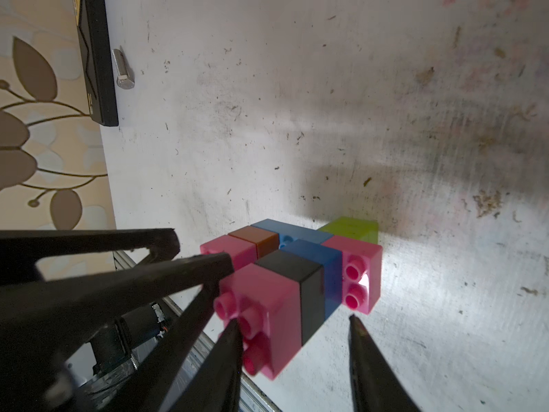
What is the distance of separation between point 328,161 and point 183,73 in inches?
8.76

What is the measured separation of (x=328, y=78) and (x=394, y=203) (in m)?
0.10

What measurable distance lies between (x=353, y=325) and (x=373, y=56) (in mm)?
150

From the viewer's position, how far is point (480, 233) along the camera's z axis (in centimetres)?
12.3

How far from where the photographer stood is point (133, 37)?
35.5 cm

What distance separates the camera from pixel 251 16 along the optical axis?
0.669ft

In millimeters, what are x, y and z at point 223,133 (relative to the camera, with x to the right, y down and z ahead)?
(-55, -76, 261)

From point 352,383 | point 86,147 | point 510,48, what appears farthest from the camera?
point 86,147

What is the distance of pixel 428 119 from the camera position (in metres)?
0.13

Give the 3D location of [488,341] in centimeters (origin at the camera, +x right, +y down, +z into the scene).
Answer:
(13.2, 7.8, 13.1)

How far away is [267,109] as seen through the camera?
21.3cm

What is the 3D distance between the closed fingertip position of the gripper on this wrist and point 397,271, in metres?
0.10

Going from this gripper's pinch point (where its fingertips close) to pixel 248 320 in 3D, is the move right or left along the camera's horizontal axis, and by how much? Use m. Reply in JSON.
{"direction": "left", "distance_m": 0.020}

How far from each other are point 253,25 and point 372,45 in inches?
4.57

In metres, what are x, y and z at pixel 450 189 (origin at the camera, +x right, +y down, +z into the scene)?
(0.107, -0.010, 0.129)

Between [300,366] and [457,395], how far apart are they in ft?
0.48

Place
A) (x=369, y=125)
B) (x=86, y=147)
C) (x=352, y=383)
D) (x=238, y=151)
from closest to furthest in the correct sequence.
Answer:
(x=352, y=383) < (x=369, y=125) < (x=238, y=151) < (x=86, y=147)

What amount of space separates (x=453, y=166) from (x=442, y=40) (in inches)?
2.60

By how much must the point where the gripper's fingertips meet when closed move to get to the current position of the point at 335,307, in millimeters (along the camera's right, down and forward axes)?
(23, 3, 28)

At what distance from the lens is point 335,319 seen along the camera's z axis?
0.21 meters

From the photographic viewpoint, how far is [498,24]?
102mm

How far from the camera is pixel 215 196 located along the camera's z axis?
0.969 feet

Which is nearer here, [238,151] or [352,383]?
[352,383]

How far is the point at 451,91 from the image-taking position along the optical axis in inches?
4.73

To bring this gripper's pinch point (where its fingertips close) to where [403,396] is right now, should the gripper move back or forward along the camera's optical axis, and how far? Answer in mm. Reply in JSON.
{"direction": "back", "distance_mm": 37}

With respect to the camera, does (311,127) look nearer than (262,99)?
Yes

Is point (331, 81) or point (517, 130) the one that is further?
point (331, 81)
